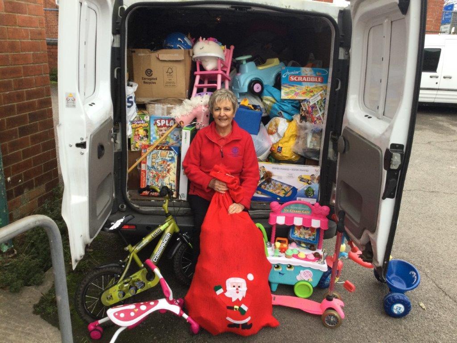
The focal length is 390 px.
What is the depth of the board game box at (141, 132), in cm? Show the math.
Edge pixels: (139, 109), (140, 150)
Real size ~ 38.2 cm
Apparent size = sqrt((140 - 139)**2 + (150 - 109)**2) = 41 px
Depth = focal length * real size / apparent size = 390 * 38.2 / 41 = 363.4 cm
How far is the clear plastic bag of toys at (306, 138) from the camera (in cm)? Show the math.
Edge pixels: (311, 123), (305, 157)
Real size ~ 33.1 cm
Apparent size = sqrt((311 - 305)**2 + (157 - 123)**2) = 35 px
Depth = focal length * real size / apparent size = 390 * 33.1 / 35 = 368.8 cm
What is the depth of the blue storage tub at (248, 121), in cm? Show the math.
Edge pixels: (234, 115), (260, 124)
Real size ~ 26.1 cm
Apparent size = sqrt((260 - 234)**2 + (124 - 115)**2) = 28 px
Depth = focal length * real size / apparent size = 390 * 26.1 / 28 = 363.5 cm
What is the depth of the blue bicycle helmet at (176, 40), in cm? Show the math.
Edge pixels: (163, 41), (192, 42)
Real size ~ 29.6 cm
Apparent size = sqrt((192 - 163)**2 + (42 - 41)**2) = 29 px
Depth = focal length * real size / apparent size = 390 * 29.6 / 29 = 398.1 cm
